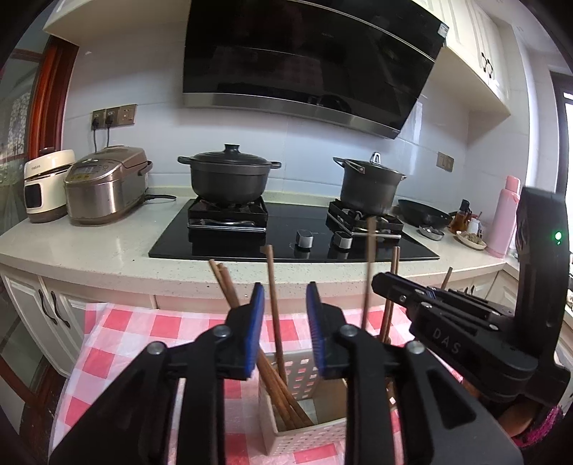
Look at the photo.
The actual distance between the tall pot at pixel (371,186) and the black hob at pixel (287,229) is close to 11.4 inches.
Measured from the camera, the farther of the red-checked cloth at pixel (118,333) and the lidded casserole at pixel (229,175) is the lidded casserole.
Relative to the camera, the tall pot at pixel (371,186) sits at a depth of 24.9 inches.
Along the camera's viewing axis, the wok at pixel (424,213) is 33.8 inches out.
The estimated depth of the spot at pixel (445,116) from the camera is 36.7 inches.
Looking through the camera, the spot at pixel (155,141) is about 29.3 inches away.
A string stretched from the lidded casserole at pixel (229,175) to the wok at pixel (424,213) would measure 33.1 inches.
The camera is separated from the black hob at pixel (287,229) by 24.7 inches.
